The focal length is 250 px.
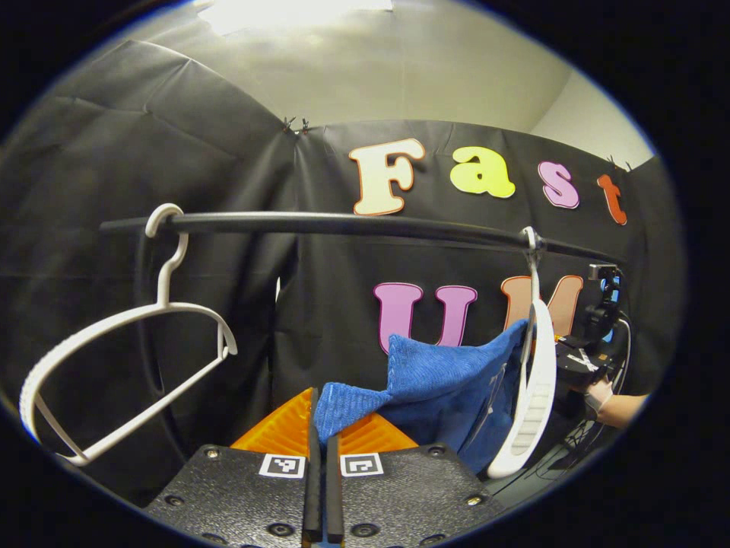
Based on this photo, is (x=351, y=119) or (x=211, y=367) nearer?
(x=211, y=367)

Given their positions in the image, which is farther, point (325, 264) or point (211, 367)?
point (325, 264)

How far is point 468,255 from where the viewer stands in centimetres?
67.5

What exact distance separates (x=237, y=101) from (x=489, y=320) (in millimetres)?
1061

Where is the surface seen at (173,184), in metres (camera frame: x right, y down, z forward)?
(-0.383, -0.218, 0.355)

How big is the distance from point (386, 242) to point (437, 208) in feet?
0.673

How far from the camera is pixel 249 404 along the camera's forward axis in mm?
604

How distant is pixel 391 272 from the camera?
2.405ft

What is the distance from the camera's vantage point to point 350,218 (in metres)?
0.169

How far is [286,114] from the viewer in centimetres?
87.7

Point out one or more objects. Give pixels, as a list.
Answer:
- bare white hanger (125, 365)

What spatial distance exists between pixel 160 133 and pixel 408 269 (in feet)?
2.497

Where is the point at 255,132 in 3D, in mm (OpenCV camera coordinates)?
(-329, -525, 603)

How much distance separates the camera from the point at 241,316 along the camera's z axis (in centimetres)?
60.2

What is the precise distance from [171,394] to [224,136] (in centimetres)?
68.0

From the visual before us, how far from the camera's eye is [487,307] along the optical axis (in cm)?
64.3

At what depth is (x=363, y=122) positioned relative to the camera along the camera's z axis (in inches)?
32.33

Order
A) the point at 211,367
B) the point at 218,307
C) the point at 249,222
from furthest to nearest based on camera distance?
the point at 218,307 > the point at 211,367 > the point at 249,222
